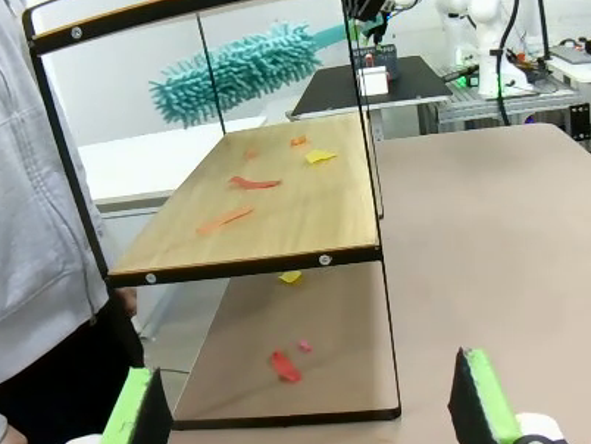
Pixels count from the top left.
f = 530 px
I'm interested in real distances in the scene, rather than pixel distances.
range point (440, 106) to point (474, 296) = 173.7 centimeters
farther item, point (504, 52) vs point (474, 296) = point (504, 52)
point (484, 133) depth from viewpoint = 105.7 centimeters
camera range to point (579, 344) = 44.0 centimeters
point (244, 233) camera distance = 39.8 centimeters
